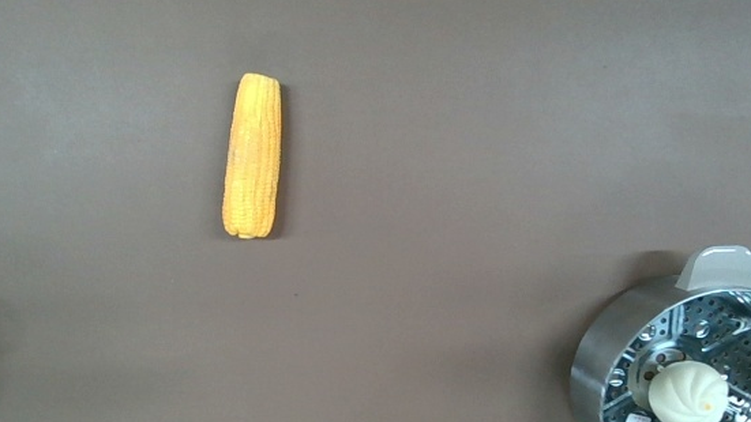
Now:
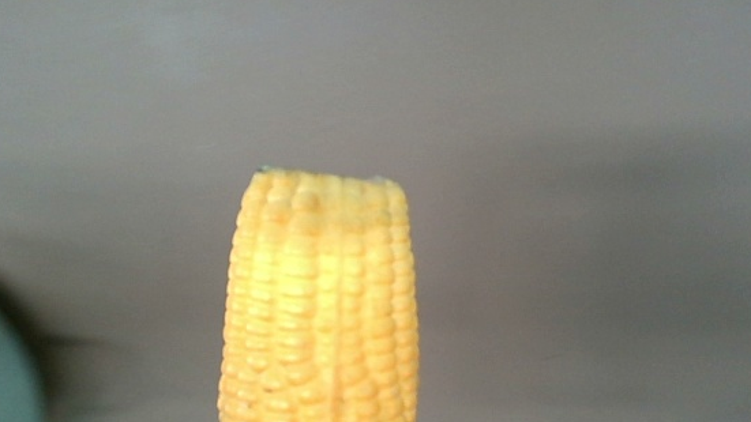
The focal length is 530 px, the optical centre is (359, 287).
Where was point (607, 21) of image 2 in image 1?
[299, 83]
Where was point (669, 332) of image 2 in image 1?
[369, 276]
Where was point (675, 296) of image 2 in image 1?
[368, 250]
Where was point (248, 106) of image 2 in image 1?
[86, 129]
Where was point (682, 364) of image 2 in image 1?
[381, 298]
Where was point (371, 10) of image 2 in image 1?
[162, 73]
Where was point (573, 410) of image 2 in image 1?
[317, 336]
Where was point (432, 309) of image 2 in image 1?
[215, 265]
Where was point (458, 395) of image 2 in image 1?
[239, 329]
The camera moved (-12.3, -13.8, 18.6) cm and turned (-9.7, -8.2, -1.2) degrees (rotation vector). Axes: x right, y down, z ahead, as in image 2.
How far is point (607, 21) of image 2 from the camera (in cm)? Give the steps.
Same point in image 1: (299, 83)
Lens distortion: small
Corrected for the turn = (299, 83) rotated by (9.7, 8.2, 1.2) degrees = (379, -27)
Parallax in x = 379 - 607 = -228 px
Pixels from centre = 379 - 359 = 20 px
Depth = (focal length * move right - pixels from centre * move ahead) / parallax = (530 * (-12.3) - 20 * 18.6) / (-228) = (-6519 - 372) / (-228) = -6891 / (-228) = 30.2 cm
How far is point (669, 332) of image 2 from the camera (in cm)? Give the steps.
Same point in image 1: (369, 276)
Lens distortion: small
Corrected for the turn = (369, 276) rotated by (9.7, 8.2, 1.2) degrees = (448, 185)
Parallax in x = 448 - 669 = -221 px
Pixels from centre = 448 - 359 = 89 px
Depth = (focal length * move right - pixels from centre * move ahead) / parallax = (530 * (-12.3) - 89 * 18.6) / (-221) = (-6519 - 1655.4) / (-221) = -8174.4 / (-221) = 37.0 cm
